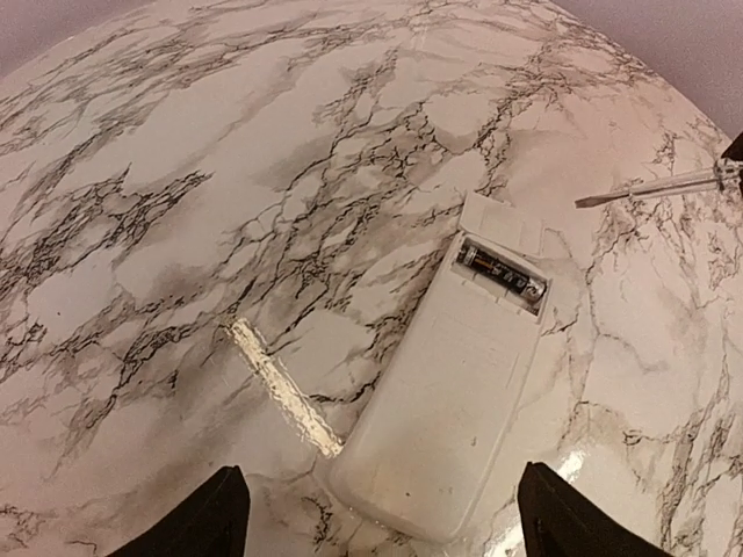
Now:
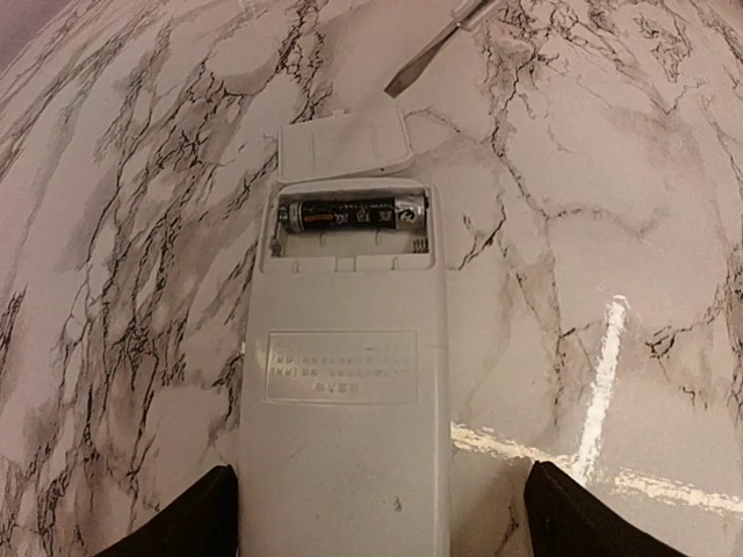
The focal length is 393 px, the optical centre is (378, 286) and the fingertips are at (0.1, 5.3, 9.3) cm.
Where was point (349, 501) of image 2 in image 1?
[448, 427]
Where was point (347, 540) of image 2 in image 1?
[435, 449]
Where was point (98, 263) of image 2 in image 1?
[297, 197]
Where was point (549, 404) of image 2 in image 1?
[558, 436]
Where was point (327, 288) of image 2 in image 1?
[479, 305]
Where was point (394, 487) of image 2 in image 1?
[475, 430]
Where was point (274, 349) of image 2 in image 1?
[439, 322]
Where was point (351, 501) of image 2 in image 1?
[448, 427]
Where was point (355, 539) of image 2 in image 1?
[441, 450]
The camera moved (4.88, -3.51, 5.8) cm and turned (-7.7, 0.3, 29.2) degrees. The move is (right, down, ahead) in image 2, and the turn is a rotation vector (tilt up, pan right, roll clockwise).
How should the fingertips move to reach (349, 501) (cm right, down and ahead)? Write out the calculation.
Same point in image 1: (448, 427)
Lens distortion: too large to triangulate
Estimated depth ~ 8.0 cm
Right of the camera ~ -0.7 cm
Down from the camera ~ 4.9 cm
From the fingertips = (right, down, depth) - fingertips = (-0.7, 4.9, 8.0) - (0.1, 5.3, 9.3) = (-0.8, -0.4, -1.3) cm
Between the fingers? yes
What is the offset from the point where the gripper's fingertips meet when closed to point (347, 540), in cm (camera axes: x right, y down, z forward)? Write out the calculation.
Same point in image 1: (435, 449)
Lens distortion: too large to triangulate
Estimated depth ~ 7.8 cm
Right of the camera ~ -0.7 cm
Down from the camera ~ 5.9 cm
From the fingertips = (right, down, depth) - fingertips = (-0.7, 5.9, 7.8) - (0.1, 5.3, 9.3) = (-0.8, 0.6, -1.5) cm
Between the fingers? yes
